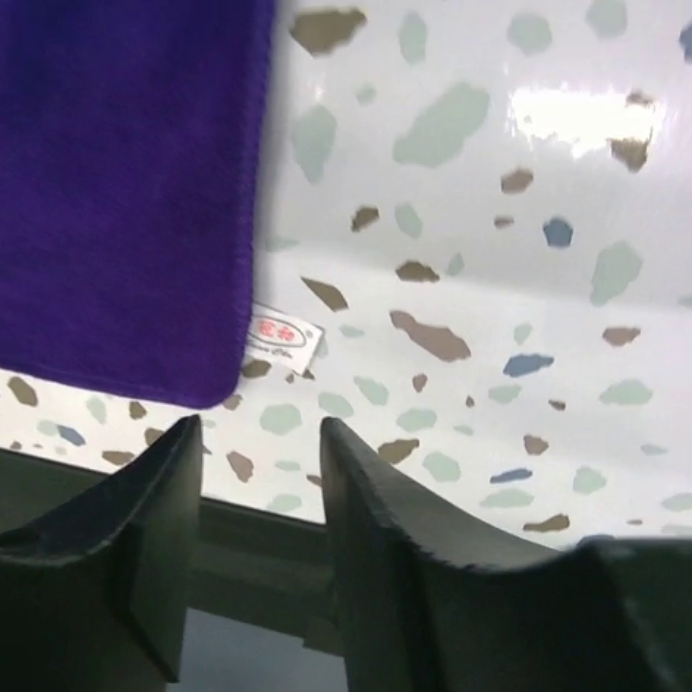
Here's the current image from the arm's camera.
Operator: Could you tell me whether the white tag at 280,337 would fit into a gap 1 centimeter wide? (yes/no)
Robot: No.
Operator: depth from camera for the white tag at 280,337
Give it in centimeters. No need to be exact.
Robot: I'd say 22 centimeters.
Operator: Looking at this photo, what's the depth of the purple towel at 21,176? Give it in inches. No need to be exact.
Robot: I'd say 8 inches.
